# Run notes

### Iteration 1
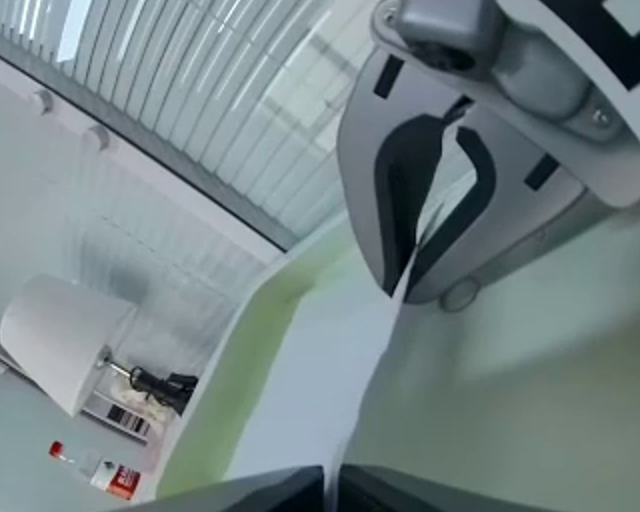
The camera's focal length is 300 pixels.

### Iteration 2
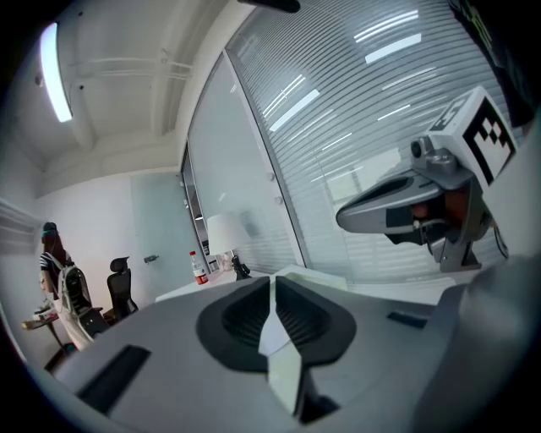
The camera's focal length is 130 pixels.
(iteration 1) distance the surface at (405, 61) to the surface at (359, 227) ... 7 centimetres
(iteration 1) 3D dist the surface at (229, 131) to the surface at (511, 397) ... 33 centimetres
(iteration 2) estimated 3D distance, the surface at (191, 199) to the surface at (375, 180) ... 190 centimetres
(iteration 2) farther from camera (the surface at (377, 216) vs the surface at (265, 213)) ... The surface at (265, 213)
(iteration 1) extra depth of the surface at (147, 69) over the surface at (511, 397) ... 17 centimetres
